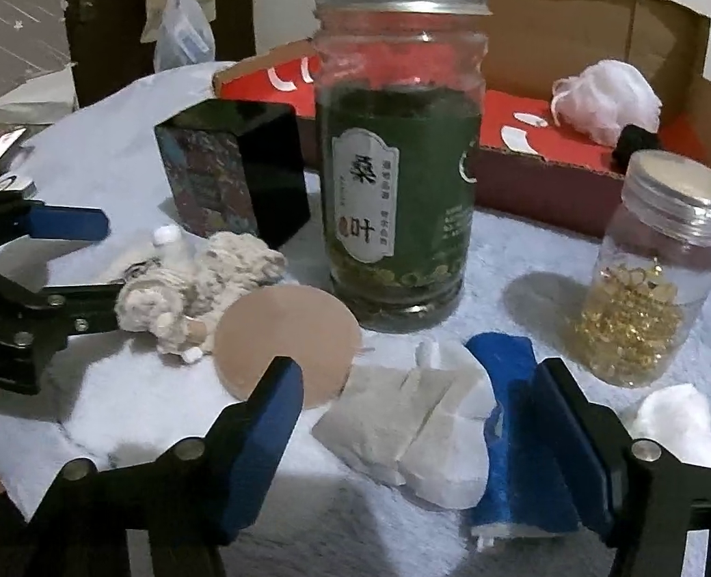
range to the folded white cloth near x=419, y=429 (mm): 111
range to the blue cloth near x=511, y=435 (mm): 108
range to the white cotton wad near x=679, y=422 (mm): 91
